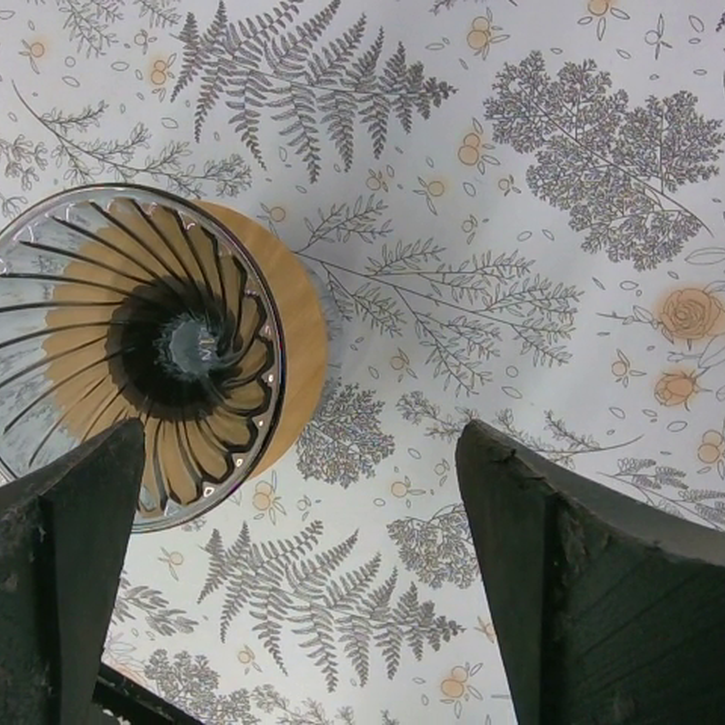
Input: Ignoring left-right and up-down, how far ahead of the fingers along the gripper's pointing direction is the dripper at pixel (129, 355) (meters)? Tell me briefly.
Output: 0.076 m forward.
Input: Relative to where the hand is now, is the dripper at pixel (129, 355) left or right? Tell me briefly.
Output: Easy: left.
